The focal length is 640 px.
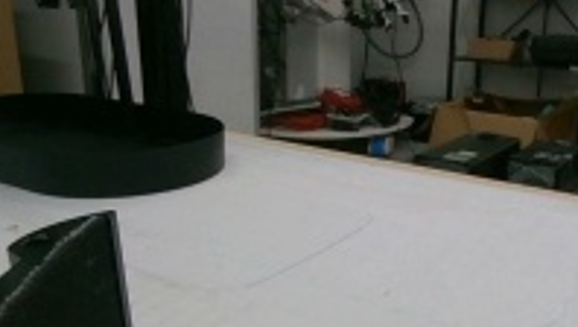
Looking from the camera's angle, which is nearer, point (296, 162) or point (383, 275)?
point (383, 275)

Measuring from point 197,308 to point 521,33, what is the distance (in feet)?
10.809

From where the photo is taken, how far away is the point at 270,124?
10.610 ft

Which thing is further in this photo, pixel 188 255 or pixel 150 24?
pixel 150 24

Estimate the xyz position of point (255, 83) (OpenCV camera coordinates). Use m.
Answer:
(-0.139, -0.348, 2.857)

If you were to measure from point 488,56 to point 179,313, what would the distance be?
297.3 centimetres

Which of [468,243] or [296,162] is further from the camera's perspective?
[296,162]

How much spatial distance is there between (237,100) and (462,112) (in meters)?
0.981

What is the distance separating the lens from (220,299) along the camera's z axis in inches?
11.44

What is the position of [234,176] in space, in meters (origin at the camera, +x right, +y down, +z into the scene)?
(-0.039, 0.010, 0.482)

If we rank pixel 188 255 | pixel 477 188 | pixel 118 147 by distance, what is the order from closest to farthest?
pixel 188 255 → pixel 477 188 → pixel 118 147

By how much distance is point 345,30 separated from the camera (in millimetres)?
3508

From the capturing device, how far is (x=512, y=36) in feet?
10.677

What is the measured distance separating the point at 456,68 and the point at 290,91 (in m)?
0.965

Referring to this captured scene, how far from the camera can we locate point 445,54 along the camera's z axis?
359.4cm

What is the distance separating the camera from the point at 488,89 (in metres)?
3.366

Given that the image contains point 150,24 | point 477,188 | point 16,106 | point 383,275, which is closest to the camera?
point 383,275

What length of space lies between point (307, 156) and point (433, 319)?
284mm

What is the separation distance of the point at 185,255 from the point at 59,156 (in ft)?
0.460

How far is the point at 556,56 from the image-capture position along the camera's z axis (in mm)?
2799

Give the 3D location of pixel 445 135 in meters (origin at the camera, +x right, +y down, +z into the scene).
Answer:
(0.713, -0.126, 2.848)

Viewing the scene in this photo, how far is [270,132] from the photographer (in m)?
3.192

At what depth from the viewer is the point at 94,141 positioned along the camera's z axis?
593mm
